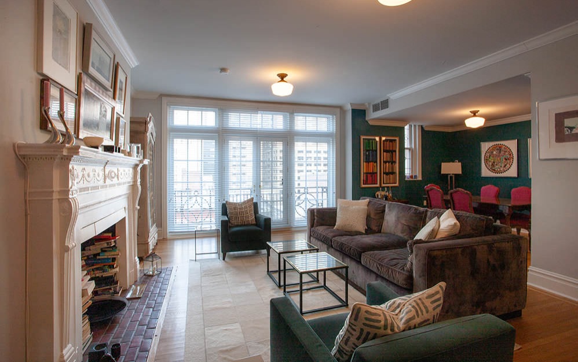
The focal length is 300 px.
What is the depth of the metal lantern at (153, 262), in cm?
365.6
